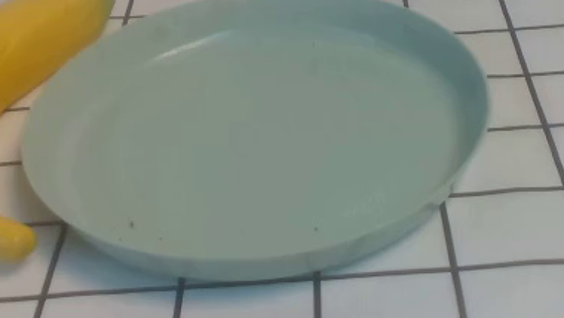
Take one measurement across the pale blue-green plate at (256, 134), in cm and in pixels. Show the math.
True size ≈ 18.2 cm
Edge pixels: (23, 159), (488, 113)
Apparent size = √((488 − 23)² + (159 − 113)²) = 467 px
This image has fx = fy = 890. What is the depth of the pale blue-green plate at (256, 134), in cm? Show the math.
Distance from the camera = focal length × true size ÷ apparent size = 890 × 18.2 ÷ 467 = 34.7 cm
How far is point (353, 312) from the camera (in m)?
0.300
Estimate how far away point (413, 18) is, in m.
0.409
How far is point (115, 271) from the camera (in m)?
0.316
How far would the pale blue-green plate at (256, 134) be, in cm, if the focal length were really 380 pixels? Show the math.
Distance from the camera = focal length × true size ÷ apparent size = 380 × 18.2 ÷ 467 = 14.8 cm
